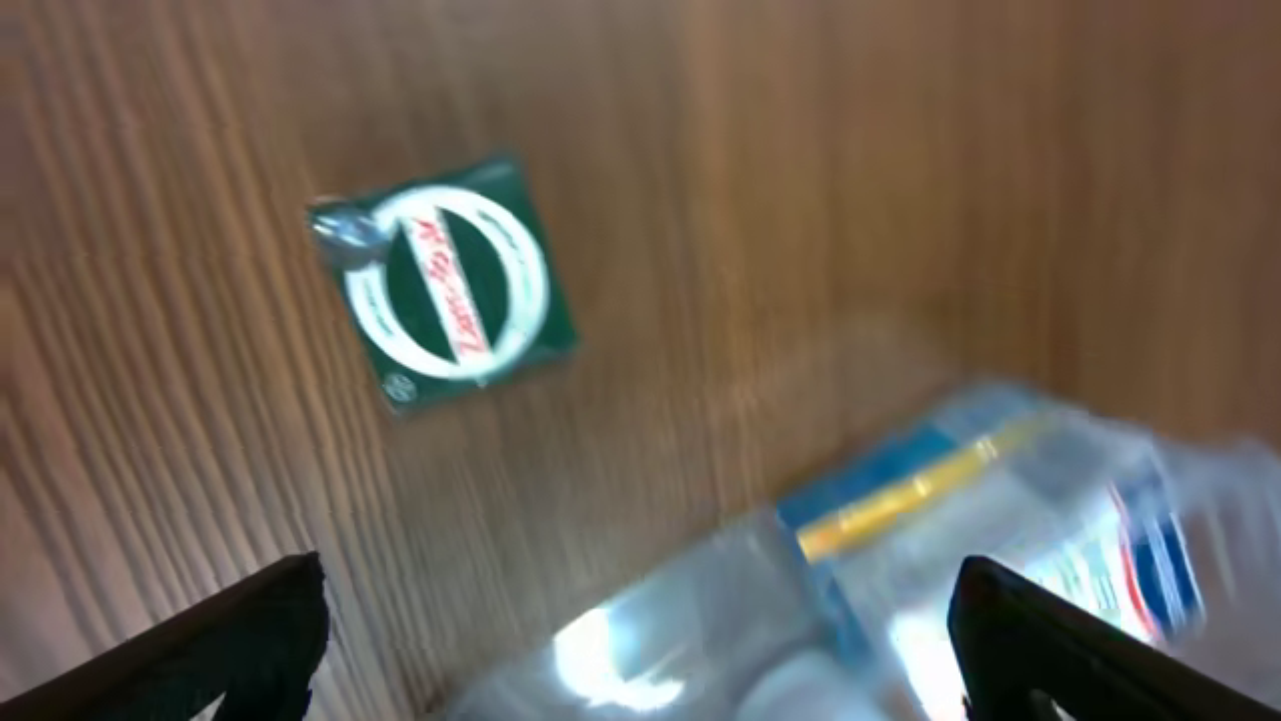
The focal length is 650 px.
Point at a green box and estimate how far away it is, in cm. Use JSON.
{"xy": [455, 301], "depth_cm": 19.1}
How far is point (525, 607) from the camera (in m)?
0.262
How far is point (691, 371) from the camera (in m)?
0.243
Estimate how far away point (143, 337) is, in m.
0.202
